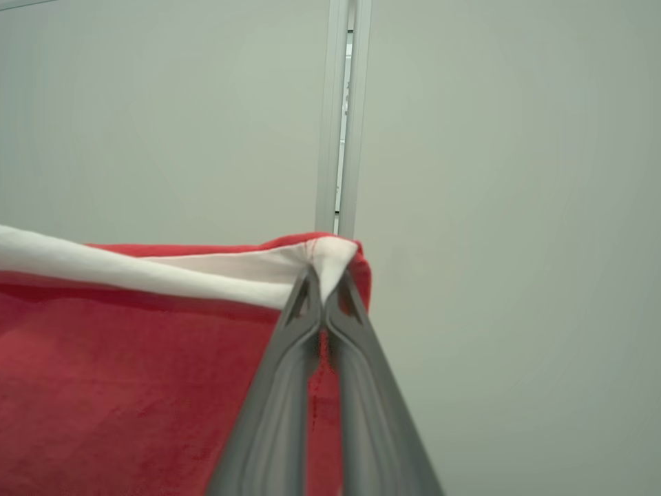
Depth of point 297,49 from the viewer? No need to be exact. 26 inches.
Find the depth of point 74,185. No need to be exact. 30 inches.
How far is it from point 282,138 over to point 8,219? No need to be exact. 29 inches.
What's the distance to point 38,62 from the camera position? No need to be exact. 30 inches.
Order point 282,138 and point 8,219 by distance to the camera: which is closest? Point 282,138.
